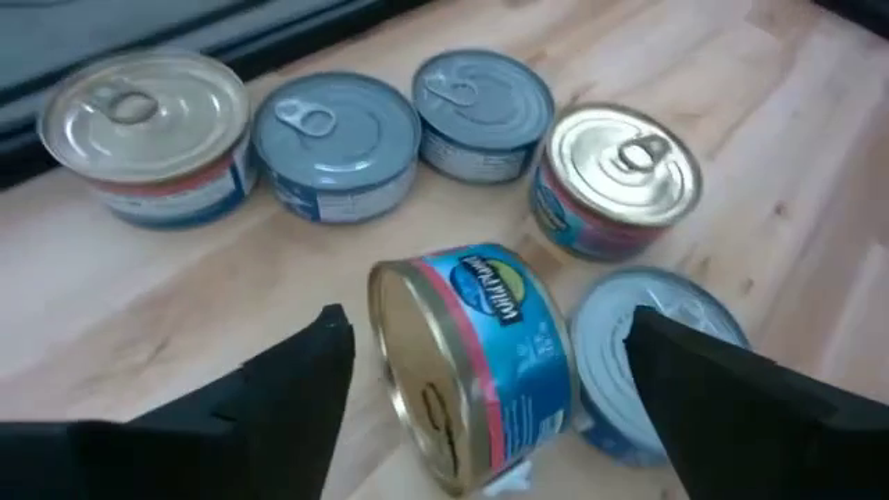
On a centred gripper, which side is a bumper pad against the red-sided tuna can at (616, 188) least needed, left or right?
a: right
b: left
b: left
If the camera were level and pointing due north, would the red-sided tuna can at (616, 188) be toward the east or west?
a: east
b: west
a: east
